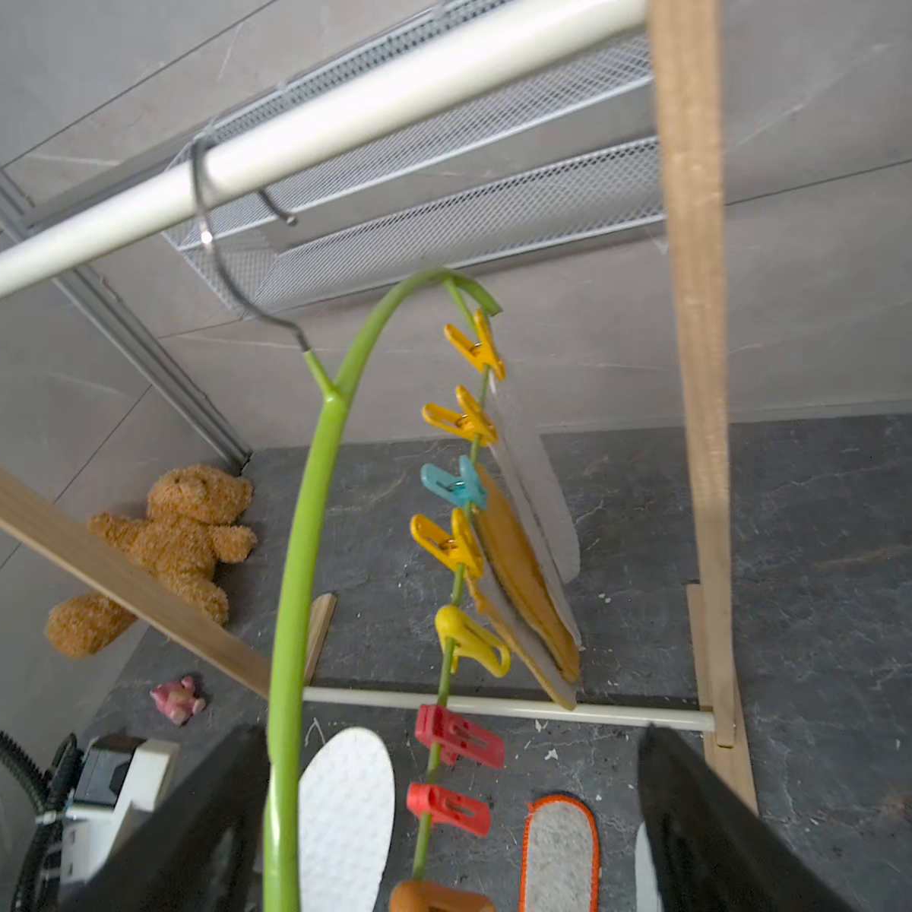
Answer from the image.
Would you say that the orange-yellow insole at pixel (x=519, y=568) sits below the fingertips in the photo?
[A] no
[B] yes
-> A
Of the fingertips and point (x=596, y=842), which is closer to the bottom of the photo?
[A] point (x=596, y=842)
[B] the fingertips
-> A
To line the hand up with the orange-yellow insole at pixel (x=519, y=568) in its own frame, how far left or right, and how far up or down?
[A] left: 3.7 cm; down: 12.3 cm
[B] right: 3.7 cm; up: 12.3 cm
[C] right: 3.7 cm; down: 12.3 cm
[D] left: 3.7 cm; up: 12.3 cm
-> C
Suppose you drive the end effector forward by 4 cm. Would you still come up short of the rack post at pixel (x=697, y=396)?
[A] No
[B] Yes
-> B
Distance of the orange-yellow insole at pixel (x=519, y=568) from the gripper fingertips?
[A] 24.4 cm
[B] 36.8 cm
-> A
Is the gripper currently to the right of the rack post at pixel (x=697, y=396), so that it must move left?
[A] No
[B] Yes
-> A
